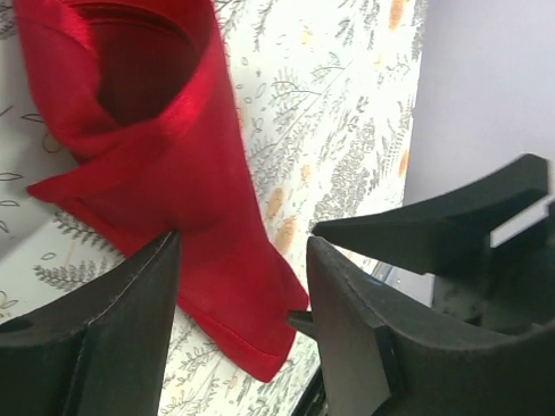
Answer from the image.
camera-to-deep red napkin at 124,50 distance ... 14.3 cm
the deep red napkin at 124,50 lateral offset from the fingertips ... Left: 3.8 cm
